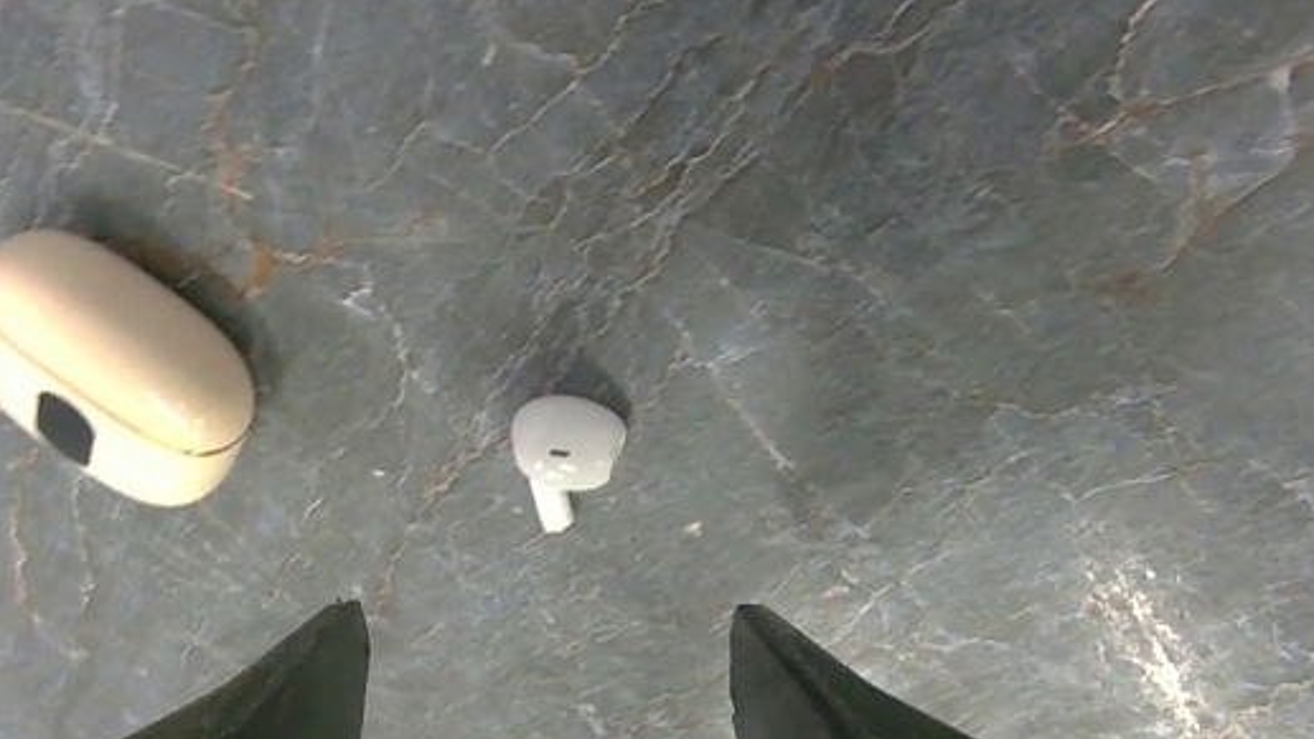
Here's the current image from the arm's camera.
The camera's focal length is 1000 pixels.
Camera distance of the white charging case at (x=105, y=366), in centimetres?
It's about 16.7 cm away.
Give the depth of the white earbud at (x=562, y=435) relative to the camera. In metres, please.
0.154 m or so.
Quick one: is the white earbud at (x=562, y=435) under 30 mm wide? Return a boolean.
True
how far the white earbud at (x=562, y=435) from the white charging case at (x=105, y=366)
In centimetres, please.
I'd say 7.9 cm.
